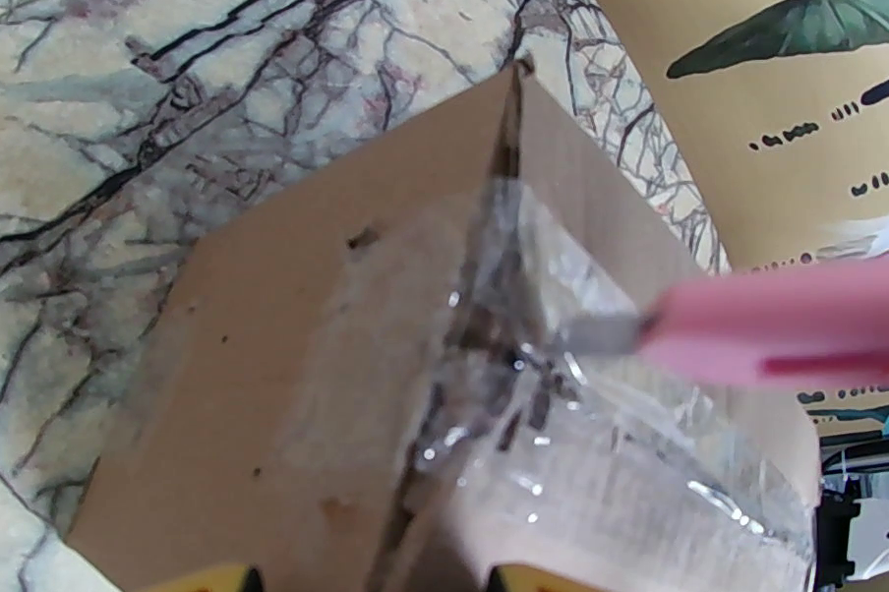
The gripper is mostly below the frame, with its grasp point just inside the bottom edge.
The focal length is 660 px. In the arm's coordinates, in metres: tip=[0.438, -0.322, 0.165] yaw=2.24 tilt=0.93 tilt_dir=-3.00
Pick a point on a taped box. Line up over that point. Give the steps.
Taped box: pixel (351, 414)
Going straight down, the gripper lands at: (340, 569)
Gap right in the picture: about 0.007 m
Gap up in the picture: about 0.025 m
Picture right, in the arm's axes = (cos(yaw), sin(yaw)) = (cos(2.24), sin(2.24)) = (-0.620, 0.784)
Picture up, in the arm's axes = (-sin(yaw), cos(yaw)) = (-0.784, -0.620)
Move = gap right * picture right + gap up * picture up = 0.007 * (-0.620, 0.784) + 0.025 * (-0.784, -0.620) = (-0.024, -0.010) m
Goal = tip + move = (0.438, -0.322) + (-0.024, -0.010) = (0.414, -0.332) m
Length of the move = sqrt((-0.024)^2 + (-0.010)^2) = 0.026 m
Lined up already (within 0.02 m)? 0.026 >= 0.02, so no
